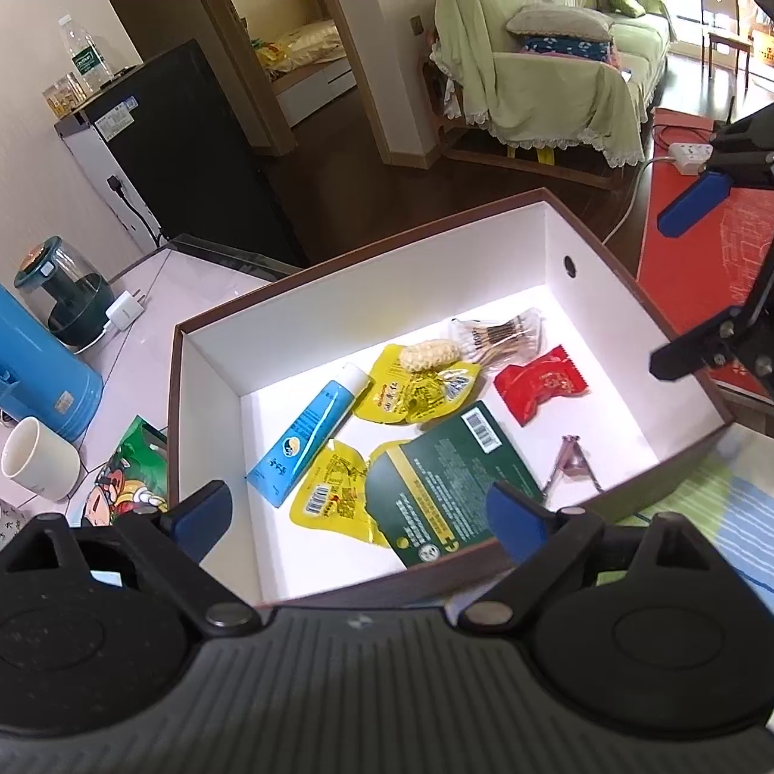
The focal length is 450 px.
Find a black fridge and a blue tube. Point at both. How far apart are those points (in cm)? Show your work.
Black fridge: at (160, 143), depth ≈ 74.6 cm
Blue tube: at (276, 474), depth ≈ 37.7 cm
Difference across the image ≈ 65.2 cm
Depth difference = 74.6 - 37.7 = 36.9 cm
Total distance = √(difference across the image² + depth difference²) = √(65.2² + 36.9²) = 74.9 cm
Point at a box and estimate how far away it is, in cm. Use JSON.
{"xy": [249, 361], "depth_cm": 41.4}
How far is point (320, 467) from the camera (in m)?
0.374
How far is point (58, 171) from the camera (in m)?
0.822
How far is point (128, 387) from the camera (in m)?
0.530
